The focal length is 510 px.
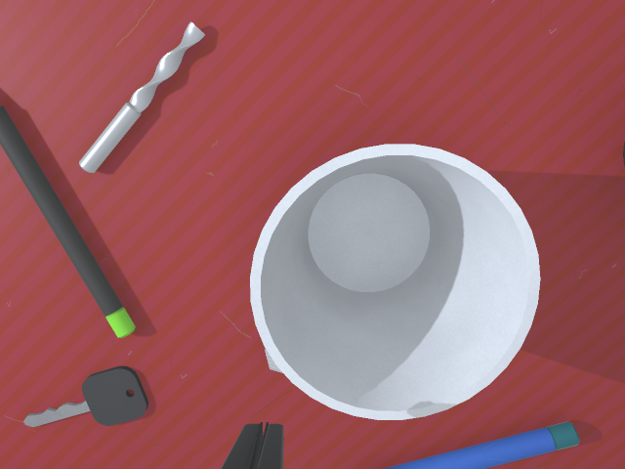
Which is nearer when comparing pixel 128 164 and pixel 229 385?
pixel 128 164

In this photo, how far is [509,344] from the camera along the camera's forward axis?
14.9 cm

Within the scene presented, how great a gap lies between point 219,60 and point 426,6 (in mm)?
84

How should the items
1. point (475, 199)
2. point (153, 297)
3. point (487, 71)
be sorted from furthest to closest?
point (153, 297), point (487, 71), point (475, 199)

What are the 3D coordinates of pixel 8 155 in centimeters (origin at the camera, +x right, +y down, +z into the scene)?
(-12.3, -3.2, 20.7)

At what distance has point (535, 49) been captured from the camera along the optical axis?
20.4 cm

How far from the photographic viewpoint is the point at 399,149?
13.7 centimetres

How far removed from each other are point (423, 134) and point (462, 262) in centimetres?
5.8

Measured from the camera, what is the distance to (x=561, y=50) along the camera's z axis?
0.669ft

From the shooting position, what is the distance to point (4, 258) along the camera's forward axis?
0.736 feet

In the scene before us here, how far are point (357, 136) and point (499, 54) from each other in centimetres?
6.4

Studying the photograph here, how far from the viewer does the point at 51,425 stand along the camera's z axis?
24.2 cm

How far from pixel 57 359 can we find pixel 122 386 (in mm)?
32

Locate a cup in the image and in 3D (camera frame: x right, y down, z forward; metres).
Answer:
(395,281), at (0.035, 0.020, 0.221)

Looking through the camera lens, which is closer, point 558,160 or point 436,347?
point 436,347

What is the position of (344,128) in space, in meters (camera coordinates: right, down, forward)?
(0.013, -0.044, 0.211)

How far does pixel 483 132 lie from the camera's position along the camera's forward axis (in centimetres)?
21.1

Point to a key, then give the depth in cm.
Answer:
(103, 400), 23.6 cm

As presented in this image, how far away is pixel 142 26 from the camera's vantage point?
20.3 centimetres

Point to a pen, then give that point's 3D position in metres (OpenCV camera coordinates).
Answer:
(62, 226), at (-0.103, -0.003, 0.213)
